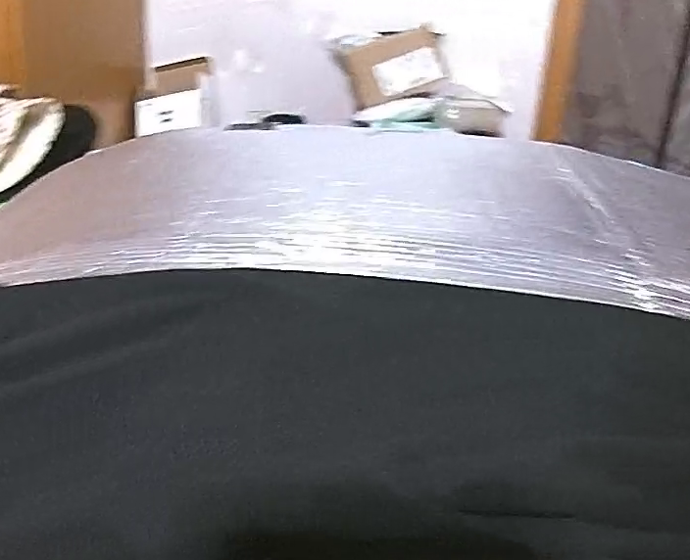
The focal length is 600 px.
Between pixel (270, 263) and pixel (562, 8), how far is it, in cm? 124 cm
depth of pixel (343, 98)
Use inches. 56 in
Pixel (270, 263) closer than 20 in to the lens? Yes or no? Yes
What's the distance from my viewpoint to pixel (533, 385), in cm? 23 cm
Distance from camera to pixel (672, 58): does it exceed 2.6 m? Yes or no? No
